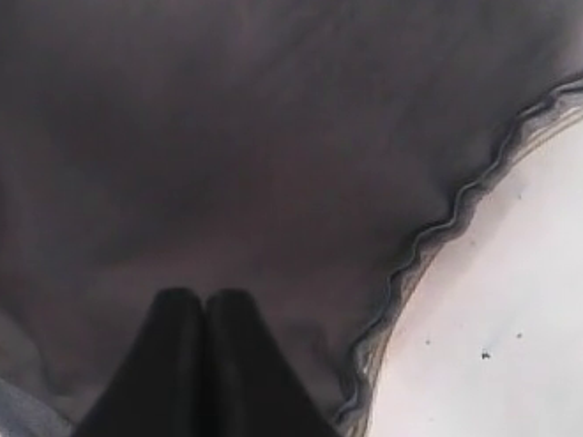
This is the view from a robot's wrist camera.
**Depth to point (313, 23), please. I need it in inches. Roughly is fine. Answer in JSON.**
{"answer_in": 11}

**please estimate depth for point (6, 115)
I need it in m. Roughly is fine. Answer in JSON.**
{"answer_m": 0.22}

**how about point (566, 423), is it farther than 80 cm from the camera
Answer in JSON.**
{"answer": false}

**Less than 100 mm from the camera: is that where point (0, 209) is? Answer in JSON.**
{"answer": false}

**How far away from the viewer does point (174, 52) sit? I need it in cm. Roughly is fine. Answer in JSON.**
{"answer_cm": 26}

